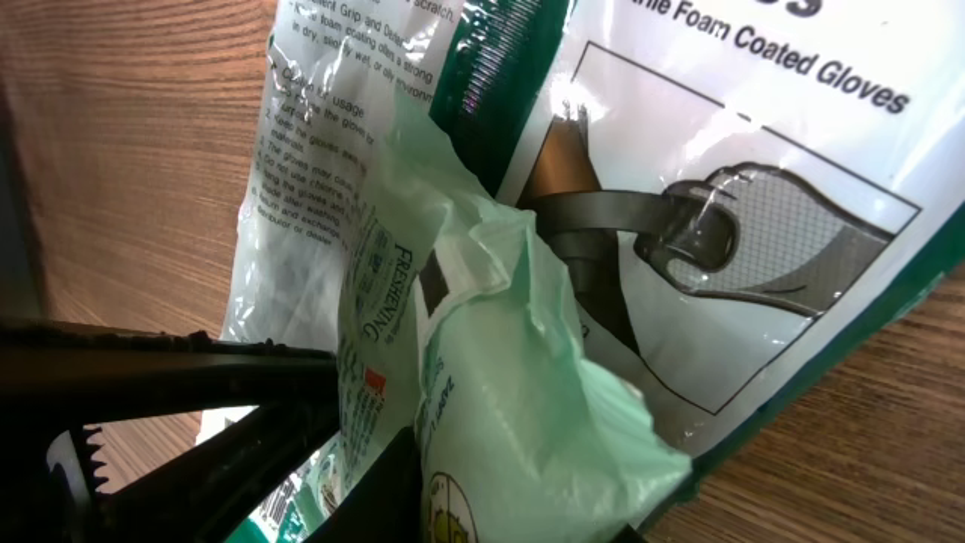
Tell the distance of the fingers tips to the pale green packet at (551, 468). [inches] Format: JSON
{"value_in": 1.5}
